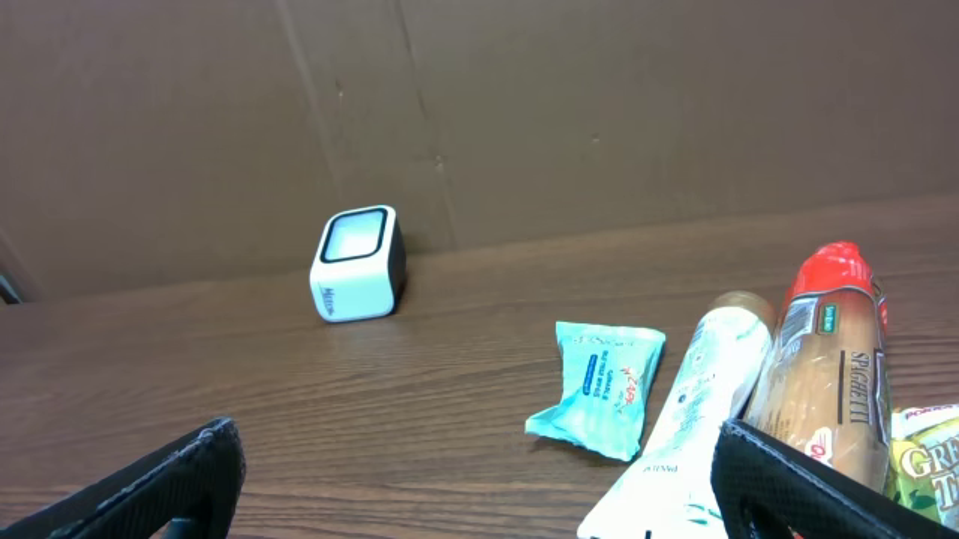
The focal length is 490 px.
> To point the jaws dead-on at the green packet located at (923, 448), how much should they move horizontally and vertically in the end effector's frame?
Right by 20.9 cm, then down by 10.0 cm
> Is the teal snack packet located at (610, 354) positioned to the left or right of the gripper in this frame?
Right
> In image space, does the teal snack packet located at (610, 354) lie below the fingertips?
No
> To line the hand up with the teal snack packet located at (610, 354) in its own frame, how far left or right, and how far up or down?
Right by 9.6 cm, then down by 13.1 cm
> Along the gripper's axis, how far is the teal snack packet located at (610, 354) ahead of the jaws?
22.2 cm
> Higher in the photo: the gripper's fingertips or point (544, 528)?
The gripper's fingertips
